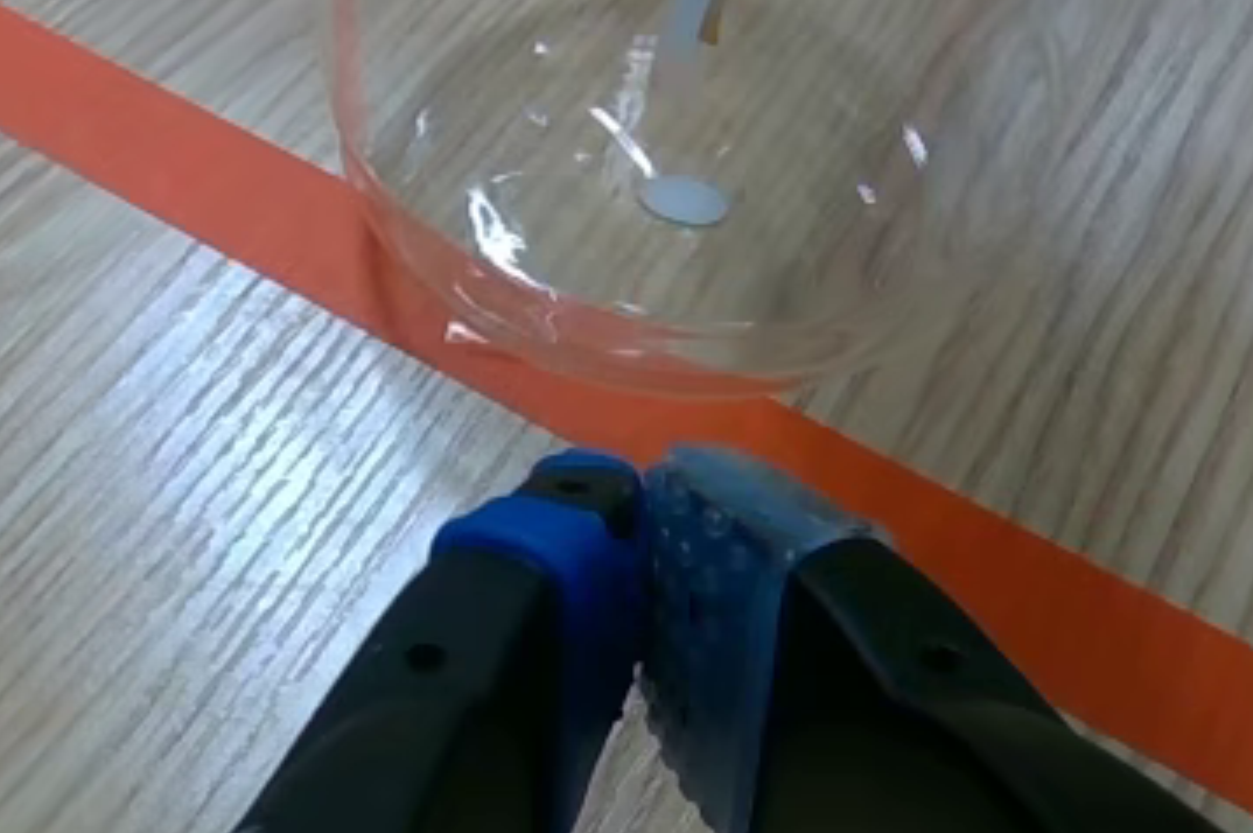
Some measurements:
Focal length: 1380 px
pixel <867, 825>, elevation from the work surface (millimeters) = 59
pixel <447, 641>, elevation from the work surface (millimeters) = 64
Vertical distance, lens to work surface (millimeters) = 149
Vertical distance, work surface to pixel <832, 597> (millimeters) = 63
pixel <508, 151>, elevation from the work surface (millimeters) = 0
